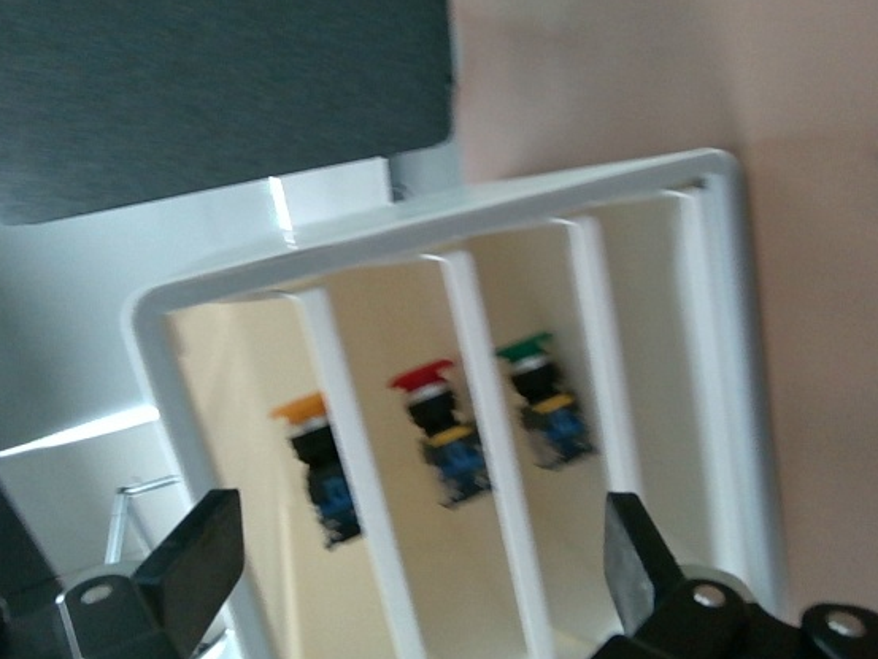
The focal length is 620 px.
Please report the left/right offset of the orange button seen at [319, 454] from the gripper. Reply in plain English.
=> Centering the tool tip on the orange button seen at [319, 454] calls for a sideways translation of 6.4 centimetres left.
find the forward offset of the orange button seen at [319, 454] from the fingertips along the gripper's axis
Reply in plain English.
=> Projected onto the approach axis, the distance from the fingertips to the orange button seen at [319, 454] comes to 15.2 centimetres.
